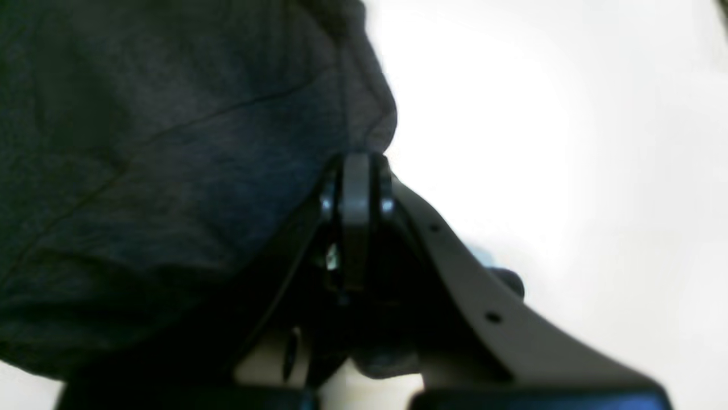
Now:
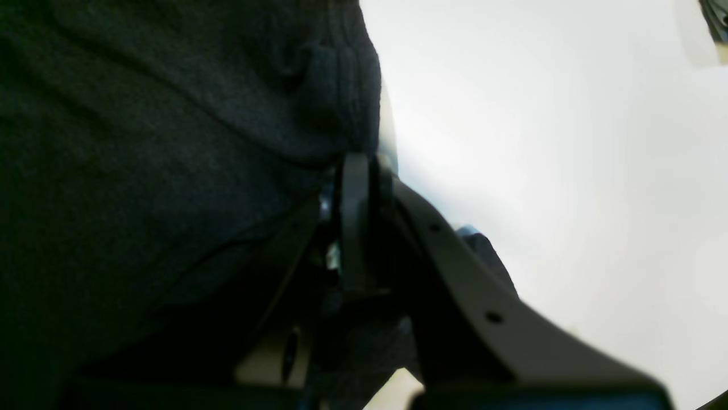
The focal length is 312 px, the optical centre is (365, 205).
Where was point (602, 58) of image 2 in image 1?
[645, 40]
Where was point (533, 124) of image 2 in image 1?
[563, 104]
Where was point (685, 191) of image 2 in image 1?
[723, 204]
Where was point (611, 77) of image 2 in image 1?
[653, 63]
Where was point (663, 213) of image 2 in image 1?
[699, 227]
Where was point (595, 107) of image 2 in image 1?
[634, 94]
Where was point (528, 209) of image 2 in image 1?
[550, 206]
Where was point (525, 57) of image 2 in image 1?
[560, 25]
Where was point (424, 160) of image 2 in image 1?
[432, 132]
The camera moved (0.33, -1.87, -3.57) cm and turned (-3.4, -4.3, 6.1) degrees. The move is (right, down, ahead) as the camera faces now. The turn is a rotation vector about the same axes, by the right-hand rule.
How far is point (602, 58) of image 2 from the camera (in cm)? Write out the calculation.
Match in image 1: (645, 40)
Lens distortion: small
Without the rotation = (645, 40) rotated by (3.4, 4.3, -6.1) degrees = (680, -32)
Shift in y = -32 - 58 = -90 px
Pixels from centre = -32 - 205 = -237 px
Depth = (focal length · move down - pixels from centre · move ahead) / shift = (312 · (-1.87) - (-237) · (-3.57)) / (-90) = (-583.44 - 846.09) / (-90) = -1429.53 / (-90) = 15.9 cm
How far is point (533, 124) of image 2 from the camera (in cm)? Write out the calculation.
Match in image 1: (563, 104)
Lens distortion: small
Without the rotation = (563, 104) rotated by (3.4, 4.3, -6.1) degrees = (589, 54)
Shift in y = 54 - 124 = -70 px
Pixels from centre = 54 - 205 = -151 px
Depth = (focal length · move down - pixels from centre · move ahead) / shift = (312 · (-1.87) - (-151) · (-3.57)) / (-70) = (-583.44 - 539.07) / (-70) = -1122.51 / (-70) = 16.0 cm
